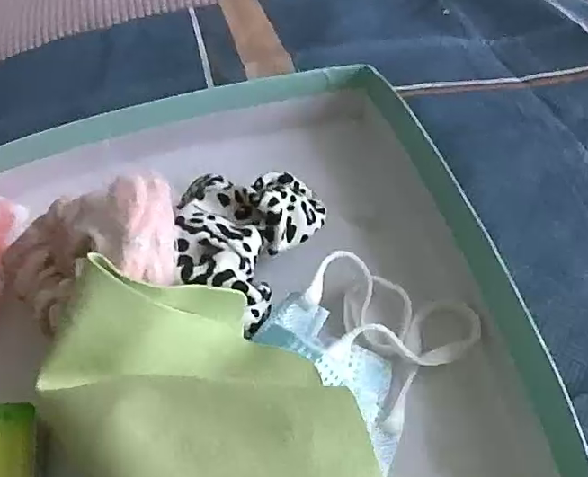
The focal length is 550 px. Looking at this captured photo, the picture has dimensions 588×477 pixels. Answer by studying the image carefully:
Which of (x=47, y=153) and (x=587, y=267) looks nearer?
(x=587, y=267)

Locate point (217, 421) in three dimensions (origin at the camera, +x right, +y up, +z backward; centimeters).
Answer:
(-1.6, -3.7, -10.7)

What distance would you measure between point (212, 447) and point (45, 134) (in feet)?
0.578

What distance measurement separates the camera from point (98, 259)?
139mm

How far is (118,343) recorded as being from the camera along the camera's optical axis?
13.3 centimetres

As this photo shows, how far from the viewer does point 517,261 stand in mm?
198

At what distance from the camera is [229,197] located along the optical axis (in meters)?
0.184

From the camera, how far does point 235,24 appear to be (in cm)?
33.7

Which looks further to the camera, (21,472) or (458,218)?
(458,218)

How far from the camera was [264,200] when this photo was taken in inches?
6.97

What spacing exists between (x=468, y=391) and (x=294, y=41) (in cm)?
22.6

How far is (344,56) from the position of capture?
0.969 feet

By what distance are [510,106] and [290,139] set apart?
0.112 m

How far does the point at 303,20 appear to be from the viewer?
0.333 meters

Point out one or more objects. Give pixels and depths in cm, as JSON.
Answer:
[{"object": "blue face mask", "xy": [355, 354], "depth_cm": 16.2}, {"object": "green cloth", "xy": [265, 461], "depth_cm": 10.3}]

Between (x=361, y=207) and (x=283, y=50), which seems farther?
(x=283, y=50)

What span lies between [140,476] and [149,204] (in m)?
0.075

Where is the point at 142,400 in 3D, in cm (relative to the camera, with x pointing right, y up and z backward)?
(-3.2, -3.3, -10.9)
